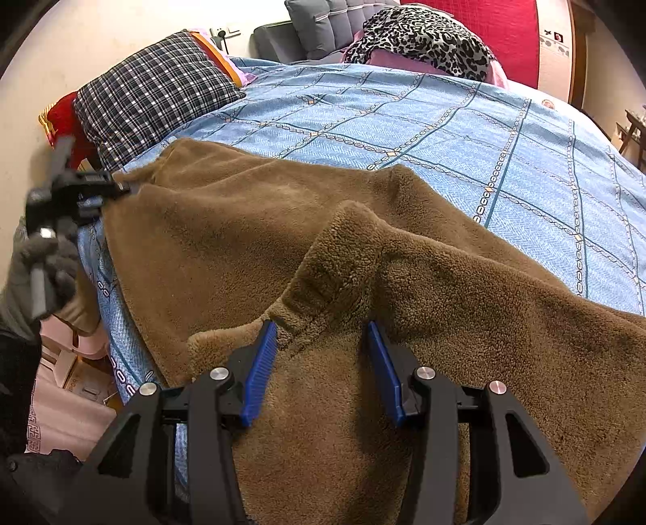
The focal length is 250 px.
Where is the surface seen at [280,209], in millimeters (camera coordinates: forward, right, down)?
(186, -30, -42)

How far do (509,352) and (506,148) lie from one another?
34.4 centimetres

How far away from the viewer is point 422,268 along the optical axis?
11.7cm

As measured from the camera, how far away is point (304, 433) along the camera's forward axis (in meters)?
0.097

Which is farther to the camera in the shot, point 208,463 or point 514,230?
point 514,230

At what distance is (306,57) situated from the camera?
102.2cm

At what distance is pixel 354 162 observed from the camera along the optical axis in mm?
275

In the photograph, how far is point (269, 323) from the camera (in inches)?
4.53

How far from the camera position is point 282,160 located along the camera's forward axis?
0.240 m

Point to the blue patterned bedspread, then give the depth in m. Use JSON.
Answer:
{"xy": [424, 133], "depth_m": 0.307}

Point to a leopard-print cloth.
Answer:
(424, 36)

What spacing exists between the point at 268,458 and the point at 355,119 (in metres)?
0.435

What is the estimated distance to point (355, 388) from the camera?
0.361 feet

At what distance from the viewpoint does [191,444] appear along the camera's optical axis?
0.044m

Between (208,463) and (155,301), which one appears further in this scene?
(155,301)

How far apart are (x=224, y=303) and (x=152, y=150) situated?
51.6 centimetres

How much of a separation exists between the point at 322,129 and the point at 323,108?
11.3 centimetres

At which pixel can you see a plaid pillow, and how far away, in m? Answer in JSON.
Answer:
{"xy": [153, 93], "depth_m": 0.407}

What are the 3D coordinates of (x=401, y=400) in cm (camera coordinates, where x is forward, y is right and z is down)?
(6.6, 2.6, 4.2)

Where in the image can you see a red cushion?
(60, 117)

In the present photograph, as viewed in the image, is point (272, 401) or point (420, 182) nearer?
point (272, 401)
